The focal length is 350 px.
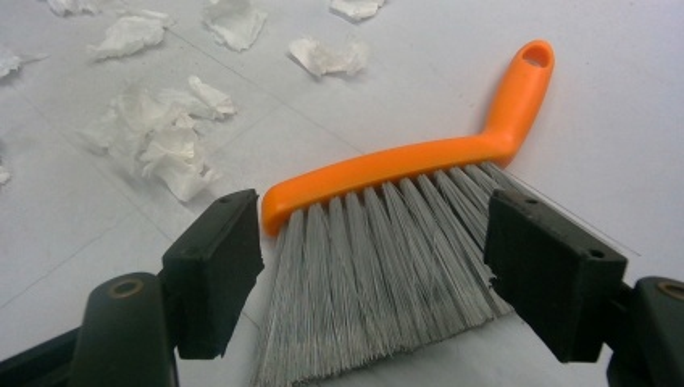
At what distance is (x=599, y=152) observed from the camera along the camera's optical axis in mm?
185

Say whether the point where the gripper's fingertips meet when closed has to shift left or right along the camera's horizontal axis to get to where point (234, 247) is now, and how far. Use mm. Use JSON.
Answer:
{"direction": "left", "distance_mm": 33}

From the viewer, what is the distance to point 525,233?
0.081 metres

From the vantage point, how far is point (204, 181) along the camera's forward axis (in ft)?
0.537

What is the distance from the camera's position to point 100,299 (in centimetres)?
6.3

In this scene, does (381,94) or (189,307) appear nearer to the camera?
(189,307)

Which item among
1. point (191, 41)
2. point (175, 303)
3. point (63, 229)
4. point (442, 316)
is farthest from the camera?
point (191, 41)

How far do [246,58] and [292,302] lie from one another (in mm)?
157

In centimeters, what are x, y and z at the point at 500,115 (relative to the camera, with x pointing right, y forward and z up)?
(8.0, 17.4, 4.0)

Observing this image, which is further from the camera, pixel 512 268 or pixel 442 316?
pixel 442 316

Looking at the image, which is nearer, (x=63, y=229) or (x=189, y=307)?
(x=189, y=307)

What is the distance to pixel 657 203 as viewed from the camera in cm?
16.8

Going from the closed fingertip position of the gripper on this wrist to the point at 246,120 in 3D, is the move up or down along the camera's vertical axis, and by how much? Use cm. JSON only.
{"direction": "up", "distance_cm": 4.8}

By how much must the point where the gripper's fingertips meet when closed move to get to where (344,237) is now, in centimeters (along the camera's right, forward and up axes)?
(-0.8, 2.2, -0.8)

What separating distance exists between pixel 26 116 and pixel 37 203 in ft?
0.202

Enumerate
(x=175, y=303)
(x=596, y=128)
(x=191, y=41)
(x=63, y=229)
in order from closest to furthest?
1. (x=175, y=303)
2. (x=63, y=229)
3. (x=596, y=128)
4. (x=191, y=41)

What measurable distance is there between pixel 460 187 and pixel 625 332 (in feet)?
0.294

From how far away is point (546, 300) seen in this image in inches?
2.97

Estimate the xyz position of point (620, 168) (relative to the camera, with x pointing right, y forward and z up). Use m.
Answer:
(0.145, 0.180, 0.013)

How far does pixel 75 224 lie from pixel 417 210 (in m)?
0.145

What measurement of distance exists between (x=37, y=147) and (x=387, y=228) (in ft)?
0.577

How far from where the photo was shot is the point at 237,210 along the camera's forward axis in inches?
3.35

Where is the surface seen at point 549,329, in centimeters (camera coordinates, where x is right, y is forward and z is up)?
(4.5, 7.5, -2.9)

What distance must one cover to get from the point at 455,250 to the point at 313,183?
2.41 inches

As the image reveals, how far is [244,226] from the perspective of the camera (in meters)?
0.086

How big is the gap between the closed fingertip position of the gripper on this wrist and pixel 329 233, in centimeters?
2.9

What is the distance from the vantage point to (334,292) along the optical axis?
125mm
